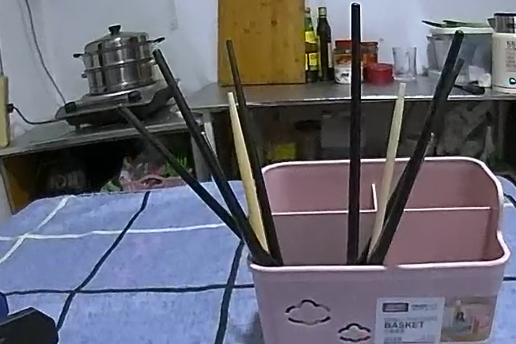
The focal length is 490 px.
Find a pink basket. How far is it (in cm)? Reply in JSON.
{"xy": [422, 314], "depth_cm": 26.5}
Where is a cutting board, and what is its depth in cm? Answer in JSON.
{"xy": [259, 0], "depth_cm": 153.6}
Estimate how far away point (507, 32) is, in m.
1.20
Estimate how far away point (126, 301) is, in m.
0.44
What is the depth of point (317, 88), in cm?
147.9
